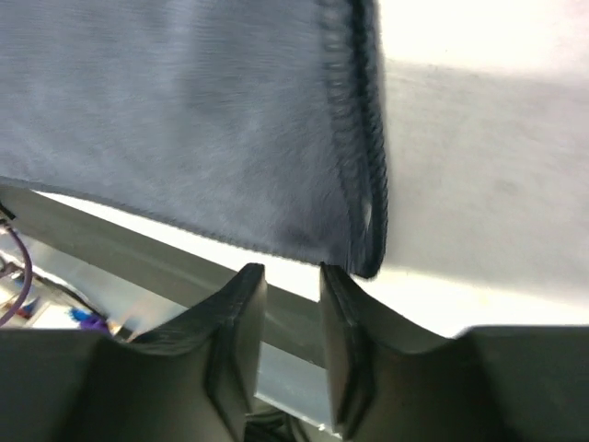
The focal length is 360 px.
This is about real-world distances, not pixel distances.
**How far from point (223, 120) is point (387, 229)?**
~0.068 metres.

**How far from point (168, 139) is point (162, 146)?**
~0.008 metres.

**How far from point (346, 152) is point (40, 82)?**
~0.140 metres.

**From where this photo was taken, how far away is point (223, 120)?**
~0.122 metres.

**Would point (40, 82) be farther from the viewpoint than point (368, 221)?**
Yes.

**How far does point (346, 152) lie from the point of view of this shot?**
~0.106 metres.

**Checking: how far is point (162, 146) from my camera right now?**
~0.151 metres.

